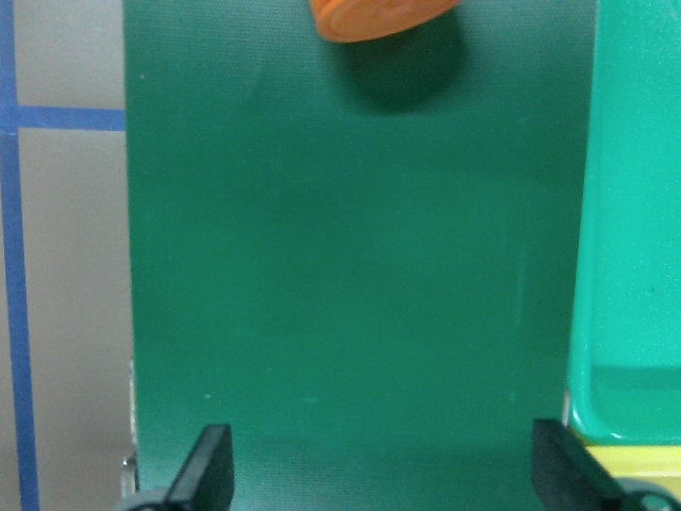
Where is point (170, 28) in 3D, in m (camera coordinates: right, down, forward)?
(-0.057, -0.072, 0.158)

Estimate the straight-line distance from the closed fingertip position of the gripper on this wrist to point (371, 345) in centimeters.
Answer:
3.0

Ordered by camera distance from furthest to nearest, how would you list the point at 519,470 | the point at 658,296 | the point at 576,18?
the point at 658,296
the point at 519,470
the point at 576,18

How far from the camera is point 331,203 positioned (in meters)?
0.165

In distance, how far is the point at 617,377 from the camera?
0.238m

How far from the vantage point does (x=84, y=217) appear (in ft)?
0.783

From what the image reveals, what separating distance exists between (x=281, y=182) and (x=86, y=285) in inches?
5.47

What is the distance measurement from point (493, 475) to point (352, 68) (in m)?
0.148

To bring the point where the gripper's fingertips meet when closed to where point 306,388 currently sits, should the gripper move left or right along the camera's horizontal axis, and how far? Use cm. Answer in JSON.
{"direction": "left", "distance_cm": 2.5}

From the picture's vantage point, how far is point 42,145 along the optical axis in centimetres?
23.5

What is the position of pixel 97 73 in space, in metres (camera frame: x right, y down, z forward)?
(-0.117, -0.084, 0.230)

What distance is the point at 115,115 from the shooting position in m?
0.232

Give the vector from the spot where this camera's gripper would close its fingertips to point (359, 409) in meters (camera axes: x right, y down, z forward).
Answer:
(-0.006, -0.005, 0.014)

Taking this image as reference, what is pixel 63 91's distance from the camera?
0.231 meters

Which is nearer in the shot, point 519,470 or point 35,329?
point 519,470

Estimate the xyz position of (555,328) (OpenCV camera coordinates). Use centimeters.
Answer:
(7.1, 2.6, 16.7)

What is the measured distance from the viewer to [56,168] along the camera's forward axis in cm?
23.6

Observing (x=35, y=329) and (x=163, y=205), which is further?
(x=35, y=329)

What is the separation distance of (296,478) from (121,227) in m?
0.144

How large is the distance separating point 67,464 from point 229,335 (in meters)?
0.158

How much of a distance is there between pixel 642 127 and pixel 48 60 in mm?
277

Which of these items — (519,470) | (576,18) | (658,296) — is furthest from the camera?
(658,296)

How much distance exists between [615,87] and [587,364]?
0.409 ft

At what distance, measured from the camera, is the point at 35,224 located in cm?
24.0

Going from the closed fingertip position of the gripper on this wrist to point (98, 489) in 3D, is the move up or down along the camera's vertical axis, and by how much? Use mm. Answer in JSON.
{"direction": "down", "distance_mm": 65}

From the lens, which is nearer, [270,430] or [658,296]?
[270,430]

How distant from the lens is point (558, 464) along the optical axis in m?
0.128
